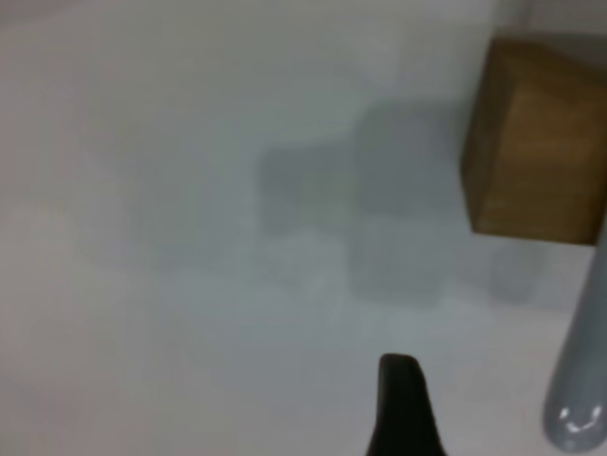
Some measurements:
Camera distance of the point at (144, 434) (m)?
0.226 meters.
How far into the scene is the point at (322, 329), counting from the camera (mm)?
188 millimeters.
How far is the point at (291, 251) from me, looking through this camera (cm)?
17.5 centimeters.
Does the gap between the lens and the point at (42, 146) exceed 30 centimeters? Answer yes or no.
No.
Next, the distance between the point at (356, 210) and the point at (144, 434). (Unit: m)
0.128 meters.
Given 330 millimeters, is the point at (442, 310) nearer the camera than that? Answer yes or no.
Yes.
